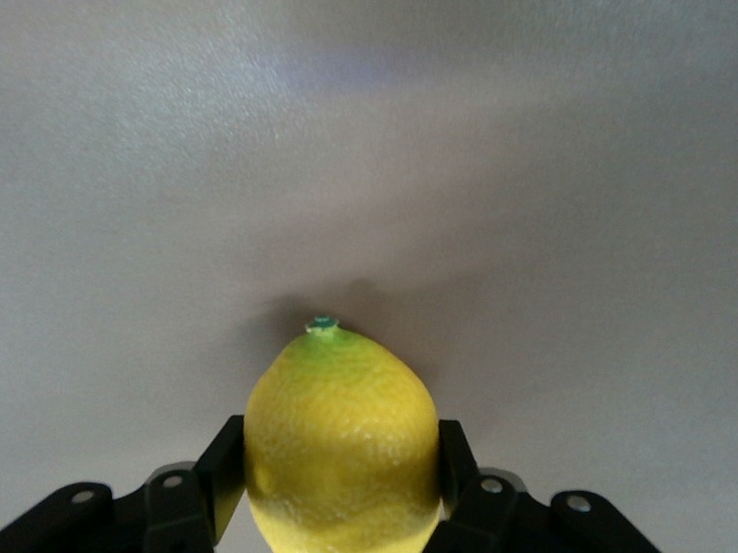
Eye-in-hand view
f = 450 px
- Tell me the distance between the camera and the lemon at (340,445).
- That's 11.8 centimetres.
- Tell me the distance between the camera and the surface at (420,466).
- That's 12.6 centimetres.
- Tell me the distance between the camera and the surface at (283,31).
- That's 10.5 centimetres.
